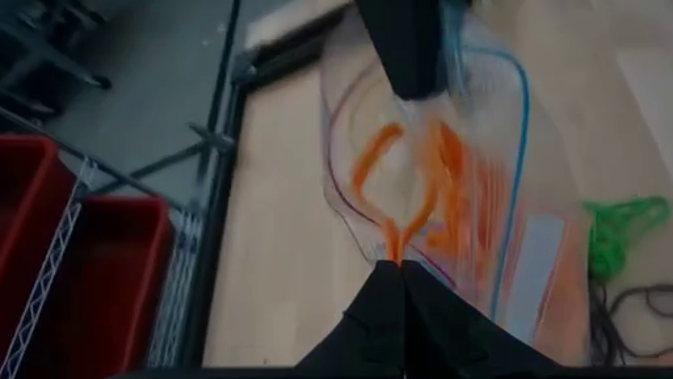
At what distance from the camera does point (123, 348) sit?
1.172 meters

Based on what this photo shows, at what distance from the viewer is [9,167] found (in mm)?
1139

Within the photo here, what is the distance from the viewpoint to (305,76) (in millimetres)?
625

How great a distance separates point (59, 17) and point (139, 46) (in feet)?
3.048

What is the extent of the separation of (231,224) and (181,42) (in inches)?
105.14

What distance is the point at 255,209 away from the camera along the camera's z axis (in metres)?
0.545

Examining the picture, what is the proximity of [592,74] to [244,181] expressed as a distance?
0.425 m

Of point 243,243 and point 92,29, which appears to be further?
point 92,29

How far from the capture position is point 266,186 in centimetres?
55.4

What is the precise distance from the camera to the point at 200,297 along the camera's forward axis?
19.79 inches

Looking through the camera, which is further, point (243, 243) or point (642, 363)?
point (243, 243)

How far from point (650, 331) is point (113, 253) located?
4.679 feet

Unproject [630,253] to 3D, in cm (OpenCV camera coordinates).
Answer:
(21.5, 4.7, 29.3)

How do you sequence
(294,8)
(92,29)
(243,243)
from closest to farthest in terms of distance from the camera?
(243,243)
(294,8)
(92,29)

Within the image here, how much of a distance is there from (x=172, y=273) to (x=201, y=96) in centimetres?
133.6

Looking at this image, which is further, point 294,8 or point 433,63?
point 294,8

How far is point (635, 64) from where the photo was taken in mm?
358

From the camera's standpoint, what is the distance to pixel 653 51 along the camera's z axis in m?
0.354

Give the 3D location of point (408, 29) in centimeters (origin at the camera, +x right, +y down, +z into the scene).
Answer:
(2.1, -4.7, 12.6)

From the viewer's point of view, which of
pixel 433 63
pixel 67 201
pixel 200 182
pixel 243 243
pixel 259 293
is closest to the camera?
pixel 433 63

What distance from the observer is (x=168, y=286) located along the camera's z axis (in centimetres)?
129.4

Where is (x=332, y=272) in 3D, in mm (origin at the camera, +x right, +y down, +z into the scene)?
(-4, 85, 433)

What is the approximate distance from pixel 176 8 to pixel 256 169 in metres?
3.120
